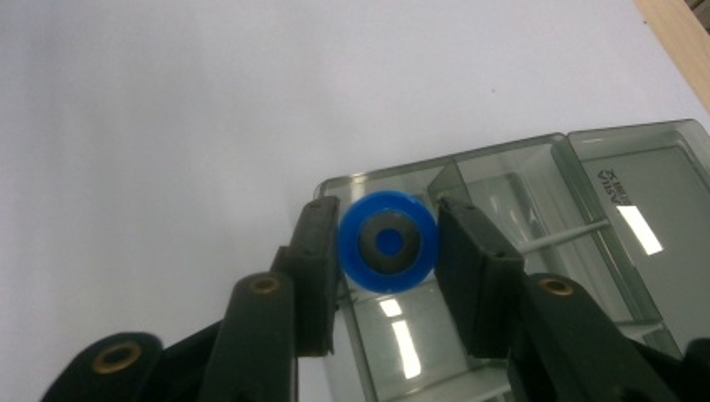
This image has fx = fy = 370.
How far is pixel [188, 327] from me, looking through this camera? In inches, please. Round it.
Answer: 6 in
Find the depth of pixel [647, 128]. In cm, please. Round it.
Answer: 23 cm
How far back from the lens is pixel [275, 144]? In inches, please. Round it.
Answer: 8 in
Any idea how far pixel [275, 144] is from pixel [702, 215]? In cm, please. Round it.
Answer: 27 cm
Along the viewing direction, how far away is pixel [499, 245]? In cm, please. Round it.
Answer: 7 cm
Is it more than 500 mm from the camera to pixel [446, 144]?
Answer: No
